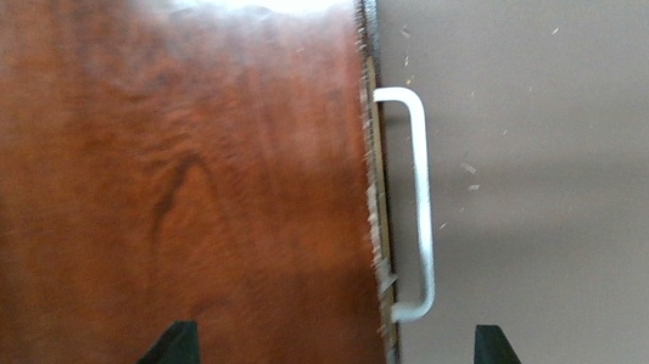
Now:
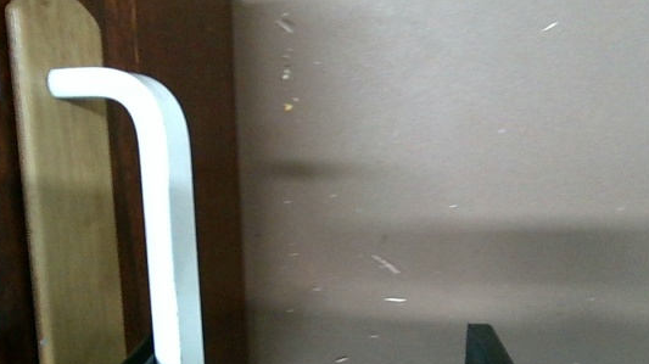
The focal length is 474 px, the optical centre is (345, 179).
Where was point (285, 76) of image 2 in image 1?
[406, 63]
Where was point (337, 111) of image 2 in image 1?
[438, 82]
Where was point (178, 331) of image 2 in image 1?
moved
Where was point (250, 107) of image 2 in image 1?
[383, 83]
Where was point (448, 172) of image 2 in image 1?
[502, 112]
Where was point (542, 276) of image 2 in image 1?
[552, 163]
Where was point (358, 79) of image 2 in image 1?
[450, 63]
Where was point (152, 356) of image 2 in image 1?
on the gripper
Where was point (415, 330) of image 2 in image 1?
[486, 202]
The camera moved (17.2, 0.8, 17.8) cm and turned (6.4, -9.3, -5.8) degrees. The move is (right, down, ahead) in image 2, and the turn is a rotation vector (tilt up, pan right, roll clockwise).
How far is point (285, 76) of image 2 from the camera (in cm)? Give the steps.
Same point in image 1: (406, 63)
Lens distortion: small
With the camera's turn undone = (406, 63) rotated by (-6.4, 9.3, 5.8) degrees = (494, 125)
Disparity in x = 494 - 285 = 209 px
Pixels from centre = 494 - 345 = 149 px
Depth = (focal length · move right - pixels from centre · move ahead) / disparity = (474 · 17.2 - 149 · 17.8) / 209 = (8152.8 - 2652.2) / 209 = 5500.6 / 209 = 26.3 cm
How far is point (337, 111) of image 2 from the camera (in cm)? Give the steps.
Same point in image 1: (438, 82)
Lens distortion: small
With the camera's turn undone = (438, 82) rotated by (-6.4, 9.3, 5.8) degrees = (526, 147)
Disparity in x = 526 - 337 = 189 px
Pixels from centre = 526 - 345 = 181 px
Depth = (focal length · move right - pixels from centre · move ahead) / disparity = (474 · 17.2 - 181 · 17.8) / 189 = (8152.8 - 3221.8) / 189 = 4931 / 189 = 26.1 cm
